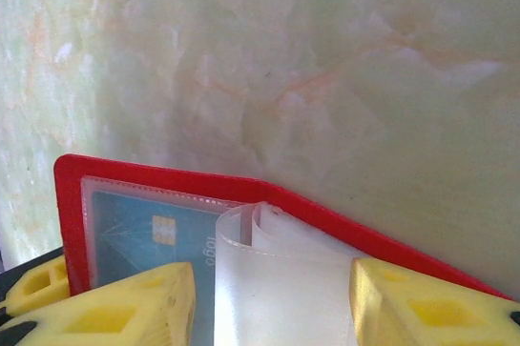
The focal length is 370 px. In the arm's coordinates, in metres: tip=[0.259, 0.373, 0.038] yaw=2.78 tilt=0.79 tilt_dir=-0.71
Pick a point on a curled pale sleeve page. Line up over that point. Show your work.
Curled pale sleeve page: at (282, 271)
Going straight down, the gripper lands at: (293, 265)
Offset right in the image ≈ -0.003 m
Offset up in the image ≈ -0.002 m
Image right, in the arm's axes = (cos(yaw), sin(yaw)) = (cos(2.78), sin(2.78)) = (-0.935, 0.354)
Image up, in the arm's axes = (-sin(yaw), cos(yaw)) = (-0.354, -0.935)
Move = offset right · image right + offset up · image up = -0.003 · (-0.935, 0.354) + (-0.002) · (-0.354, -0.935) = (0.004, 0.001) m
Target = tip + move = (0.259, 0.373) + (0.004, 0.001) = (0.263, 0.374) m
Length of the move = √(0.004² + 0.001²) = 0.004 m
Already lined up (within 0.02 m)? 0.004 < 0.02, so yes
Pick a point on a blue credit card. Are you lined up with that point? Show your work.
Blue credit card: at (142, 234)
Going straight down, the gripper lands at: (293, 265)
Offset right in the image ≈ -0.056 m
Offset up in the image ≈ -0.004 m
Image right, in the arm's axes = (cos(yaw), sin(yaw)) = (cos(2.78), sin(2.78)) = (-0.935, 0.354)
Image up, in the arm's axes = (-sin(yaw), cos(yaw)) = (-0.354, -0.935)
Move = offset right · image right + offset up · image up = -0.056 · (-0.935, 0.354) + (-0.004) · (-0.354, -0.935) = (0.054, -0.016) m
Target = tip + move = (0.259, 0.373) + (0.054, -0.016) = (0.313, 0.357) m
Length of the move = √(0.054² + (-0.016)²) = 0.056 m
Lined up (within 0.02 m)? 0.056 ≥ 0.02, so no
